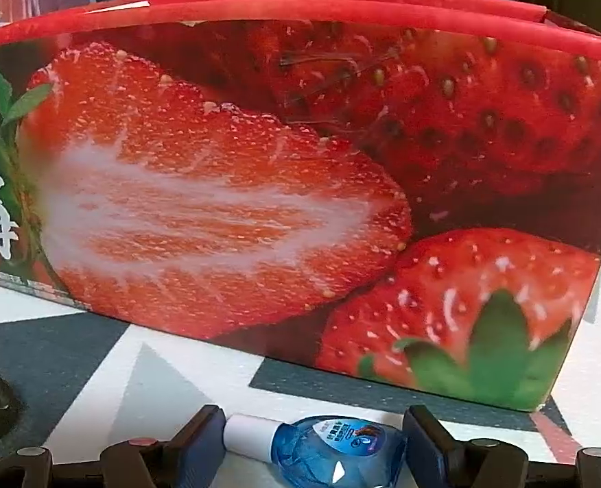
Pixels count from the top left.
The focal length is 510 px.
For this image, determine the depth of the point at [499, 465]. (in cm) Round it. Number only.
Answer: 8
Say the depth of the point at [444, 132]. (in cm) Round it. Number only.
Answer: 13
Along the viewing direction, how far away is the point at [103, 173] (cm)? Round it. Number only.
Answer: 17
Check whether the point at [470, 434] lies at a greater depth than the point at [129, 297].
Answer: No
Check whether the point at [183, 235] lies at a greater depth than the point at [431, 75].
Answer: Yes
